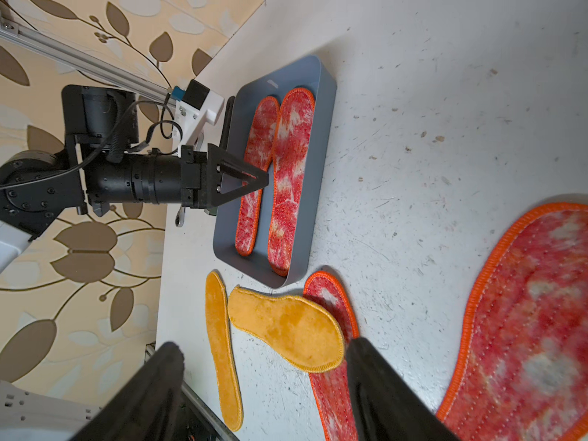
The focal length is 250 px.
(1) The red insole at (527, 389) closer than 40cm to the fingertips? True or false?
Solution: true
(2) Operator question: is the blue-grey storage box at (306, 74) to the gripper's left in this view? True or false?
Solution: false
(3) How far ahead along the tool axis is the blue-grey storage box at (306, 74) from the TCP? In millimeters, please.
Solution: 297
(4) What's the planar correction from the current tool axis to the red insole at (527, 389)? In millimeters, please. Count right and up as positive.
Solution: (172, -77)
